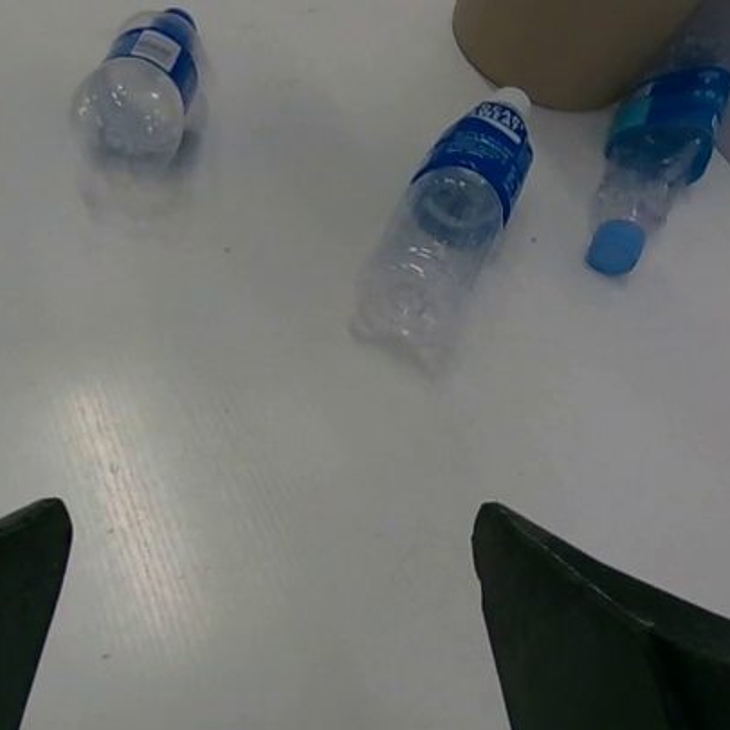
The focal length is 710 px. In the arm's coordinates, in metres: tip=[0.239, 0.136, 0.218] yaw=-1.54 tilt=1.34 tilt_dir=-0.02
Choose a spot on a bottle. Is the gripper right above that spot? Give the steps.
Bottle: at (417, 278)
Spot straight below the gripper: (200, 661)
Gap right in the image ≈ 0.122 m
Gap up in the image ≈ 0.235 m
Image right, in the arm's axes = (cos(yaw), sin(yaw)) = (cos(-1.54), sin(-1.54)) = (0.031, -1.000)
Image up, in the arm's axes = (-sin(yaw), cos(yaw)) = (1.000, 0.031)
Move = gap right × image right + gap up × image up = 0.122 × (0.031, -1.000) + 0.235 × (1.000, 0.031) = (0.239, -0.115) m
Target = tip + move = (0.239, 0.136) + (0.239, -0.115) = (0.478, 0.021) m
Distance to move = √(0.239² + (-0.115)²) = 0.265 m
Lined up (within 0.02 m)? 0.265 ≥ 0.02, so no
